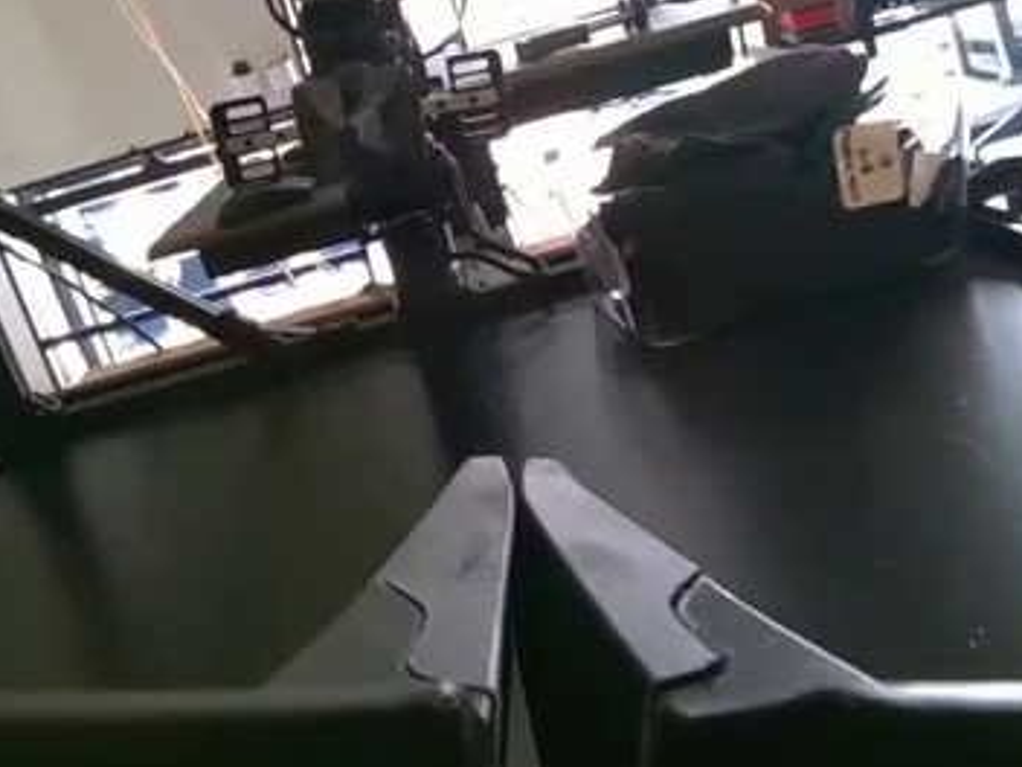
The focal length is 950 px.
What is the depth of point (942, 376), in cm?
47.4
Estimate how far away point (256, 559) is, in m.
0.49
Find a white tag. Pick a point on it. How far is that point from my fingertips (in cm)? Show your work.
Where the fingertips would meet: pixel (515, 494), depth ≈ 10.9 cm
White tag: pixel (869, 172), depth ≈ 56.3 cm
Forward = object depth - fingertip depth = 56.3 - 10.9 = 45.4 cm
Right of the fingertips ≈ 25.7 cm
Down from the fingertips ≈ -11.5 cm
Straight-line distance = √(forward² + right² + down²) = √(45.4² + 25.7² + (-11.5)²) = 53.4 cm
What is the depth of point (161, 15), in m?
3.17
